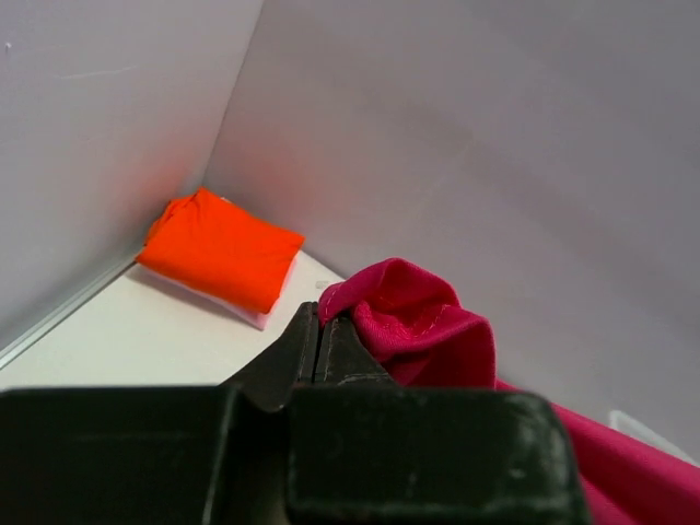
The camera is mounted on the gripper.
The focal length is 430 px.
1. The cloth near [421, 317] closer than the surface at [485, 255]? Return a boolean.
True
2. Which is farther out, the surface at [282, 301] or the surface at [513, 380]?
The surface at [513, 380].
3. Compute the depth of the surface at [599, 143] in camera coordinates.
61.1cm.
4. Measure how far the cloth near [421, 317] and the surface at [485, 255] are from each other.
67.2cm.
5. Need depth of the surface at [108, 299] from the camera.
61.5cm.
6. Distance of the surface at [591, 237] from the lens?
68.9cm.
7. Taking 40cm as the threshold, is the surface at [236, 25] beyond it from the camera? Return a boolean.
True
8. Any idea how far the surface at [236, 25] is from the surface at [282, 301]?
44.1cm.
